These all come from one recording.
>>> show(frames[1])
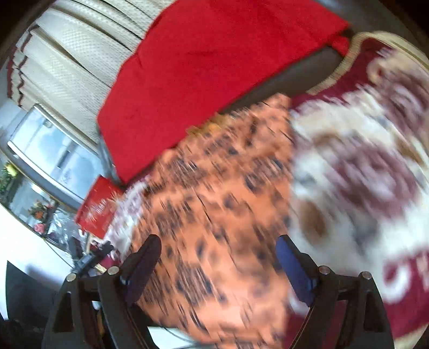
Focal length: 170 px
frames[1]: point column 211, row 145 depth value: 39.4 centimetres
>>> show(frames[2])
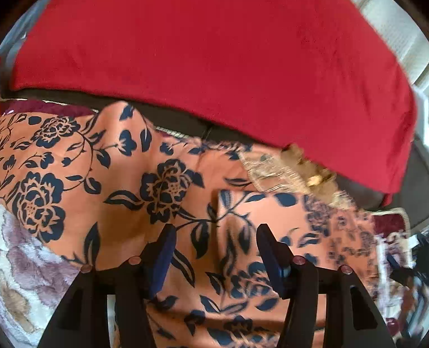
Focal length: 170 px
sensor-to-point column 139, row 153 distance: 15.3 centimetres
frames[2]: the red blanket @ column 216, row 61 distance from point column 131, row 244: 25.5 centimetres
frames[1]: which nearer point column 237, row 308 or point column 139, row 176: point column 237, row 308
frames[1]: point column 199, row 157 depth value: 39.0 centimetres
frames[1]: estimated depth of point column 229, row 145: 35.0 centimetres
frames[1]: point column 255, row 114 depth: 36.2 centimetres
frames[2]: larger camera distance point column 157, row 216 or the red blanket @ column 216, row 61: the red blanket @ column 216, row 61
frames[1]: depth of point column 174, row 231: 29.6 centimetres
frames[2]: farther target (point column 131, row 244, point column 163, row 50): point column 163, row 50
